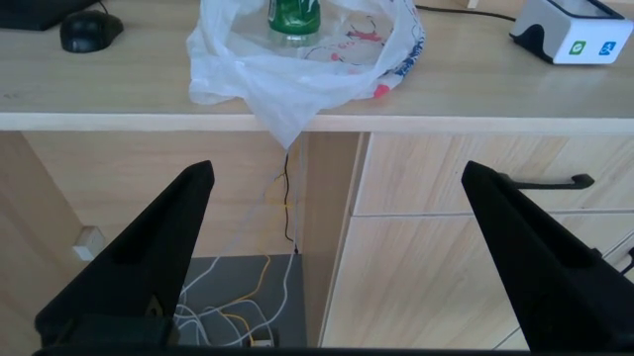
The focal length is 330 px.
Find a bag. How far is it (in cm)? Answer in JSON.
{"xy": [291, 82], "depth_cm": 27.4}
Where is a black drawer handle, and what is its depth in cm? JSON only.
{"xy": [581, 179], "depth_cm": 40.7}
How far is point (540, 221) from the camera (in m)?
0.098
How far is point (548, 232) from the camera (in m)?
0.095
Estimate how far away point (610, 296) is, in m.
0.075
